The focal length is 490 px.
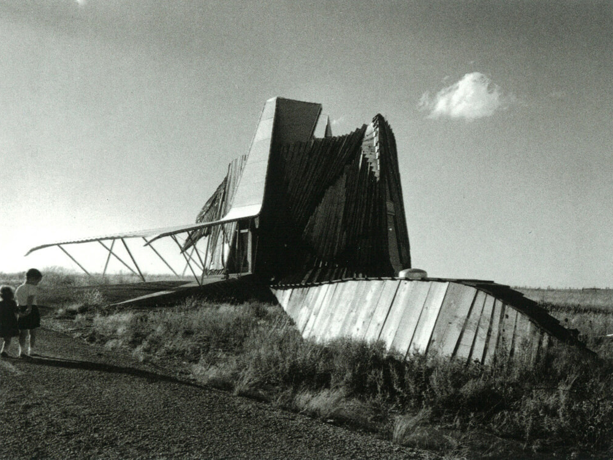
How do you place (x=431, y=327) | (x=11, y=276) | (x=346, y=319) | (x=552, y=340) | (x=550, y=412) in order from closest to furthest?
(x=550, y=412)
(x=552, y=340)
(x=431, y=327)
(x=346, y=319)
(x=11, y=276)

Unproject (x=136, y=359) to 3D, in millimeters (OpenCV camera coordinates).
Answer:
(-2672, 2037, 7723)

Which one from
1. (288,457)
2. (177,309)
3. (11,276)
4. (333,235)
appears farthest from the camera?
(11,276)

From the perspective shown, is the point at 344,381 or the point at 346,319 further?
the point at 346,319

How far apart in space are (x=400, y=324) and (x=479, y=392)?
2.66 metres

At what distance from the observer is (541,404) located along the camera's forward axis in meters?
5.49

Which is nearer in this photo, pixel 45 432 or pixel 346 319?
pixel 45 432

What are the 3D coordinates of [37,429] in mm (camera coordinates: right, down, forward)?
(-2426, 1792, 4427)

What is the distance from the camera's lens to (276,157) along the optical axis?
19342 millimetres

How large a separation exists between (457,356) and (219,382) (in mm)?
3320

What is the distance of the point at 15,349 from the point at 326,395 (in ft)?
17.7

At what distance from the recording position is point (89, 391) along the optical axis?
18.5 ft

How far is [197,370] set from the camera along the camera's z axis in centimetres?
704

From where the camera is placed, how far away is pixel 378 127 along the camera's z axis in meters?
17.5

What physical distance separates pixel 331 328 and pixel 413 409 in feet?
15.2

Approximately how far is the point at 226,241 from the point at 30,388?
1411 centimetres

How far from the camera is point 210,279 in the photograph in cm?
1804

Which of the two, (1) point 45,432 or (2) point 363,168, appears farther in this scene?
(2) point 363,168

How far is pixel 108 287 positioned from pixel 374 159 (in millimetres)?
10044

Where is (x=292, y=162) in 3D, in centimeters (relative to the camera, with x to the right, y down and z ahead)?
(-52, -258, 1875)

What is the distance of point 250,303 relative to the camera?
46.8ft

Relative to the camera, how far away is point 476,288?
753 centimetres

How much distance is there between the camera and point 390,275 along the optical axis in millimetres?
16425
